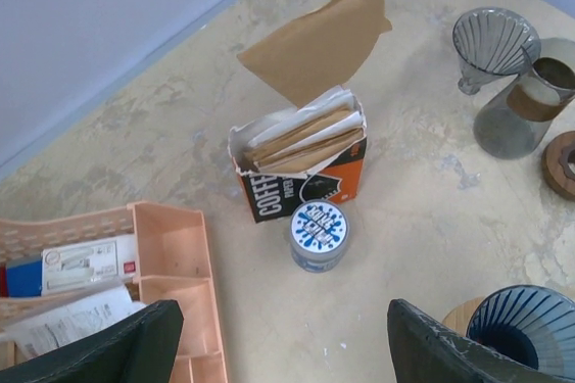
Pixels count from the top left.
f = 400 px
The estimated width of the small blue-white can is 6.1 centimetres.
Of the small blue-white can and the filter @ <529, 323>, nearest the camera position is the filter.
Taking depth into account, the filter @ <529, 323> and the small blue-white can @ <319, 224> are 21.7 centimetres apart.
